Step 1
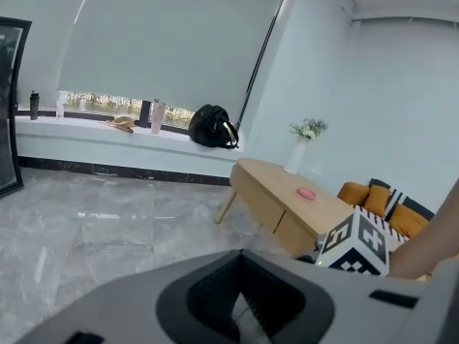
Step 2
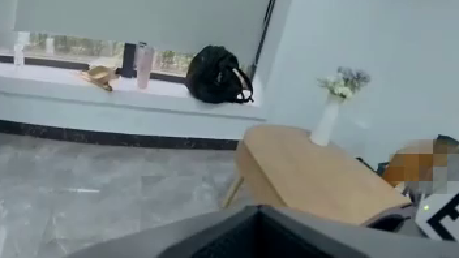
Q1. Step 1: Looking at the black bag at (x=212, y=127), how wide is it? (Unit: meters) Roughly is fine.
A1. 0.39 meters

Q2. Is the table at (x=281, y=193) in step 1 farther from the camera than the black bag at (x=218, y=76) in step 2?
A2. Nope

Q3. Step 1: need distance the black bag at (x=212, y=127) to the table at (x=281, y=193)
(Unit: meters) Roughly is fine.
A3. 0.80 meters

